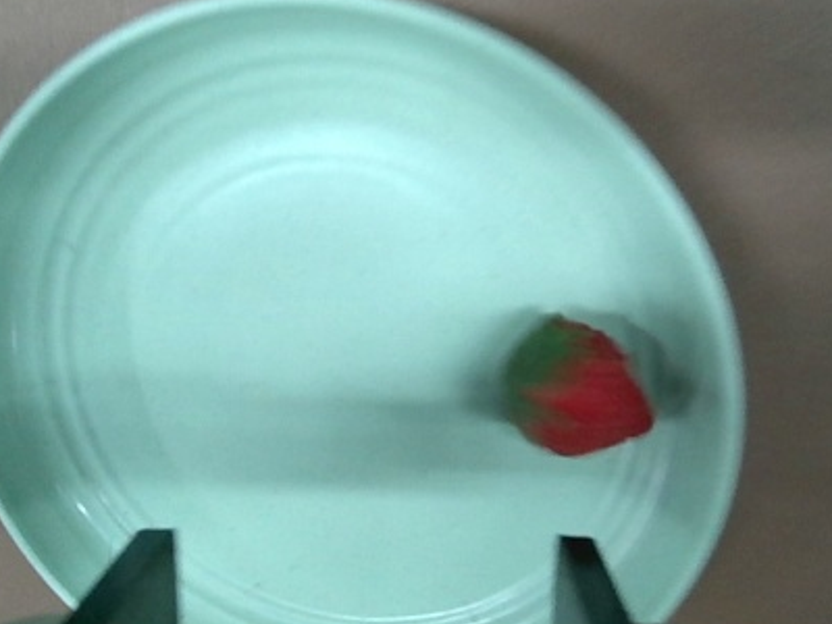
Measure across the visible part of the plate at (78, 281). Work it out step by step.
Actual span ≈ 19.4 cm
Edges: (20, 111), (671, 612)
Apparent span = sqrt((671 - 20)^2 + (612 - 111)^2) = 821 px
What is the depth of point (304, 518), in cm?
23.0
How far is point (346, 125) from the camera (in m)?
0.19
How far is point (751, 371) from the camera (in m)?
0.20
